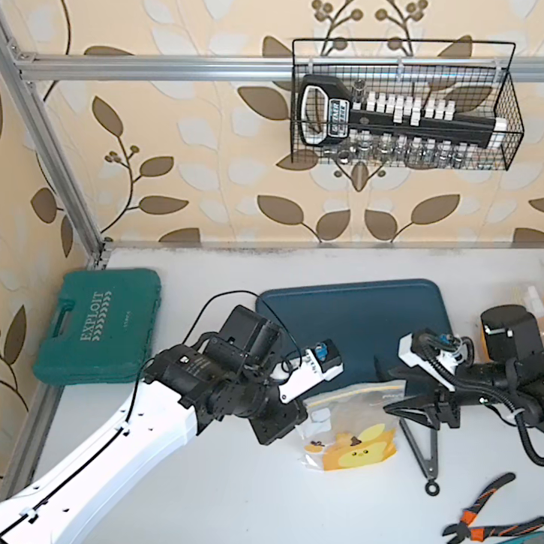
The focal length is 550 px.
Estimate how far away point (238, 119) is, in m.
1.024
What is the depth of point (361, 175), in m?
1.130
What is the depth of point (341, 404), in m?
0.810
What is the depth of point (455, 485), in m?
0.885
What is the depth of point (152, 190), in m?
1.161
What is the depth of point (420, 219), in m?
1.211
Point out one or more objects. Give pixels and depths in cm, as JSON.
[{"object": "black socket set holder", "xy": [329, 112], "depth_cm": 86.0}, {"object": "green plastic tool case", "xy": [100, 334], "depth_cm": 102.2}, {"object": "orange black pliers", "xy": [467, 530], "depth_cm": 83.7}]
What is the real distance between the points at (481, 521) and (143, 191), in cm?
89.5
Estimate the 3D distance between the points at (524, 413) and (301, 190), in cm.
68.9
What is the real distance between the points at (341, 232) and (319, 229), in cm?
5.2
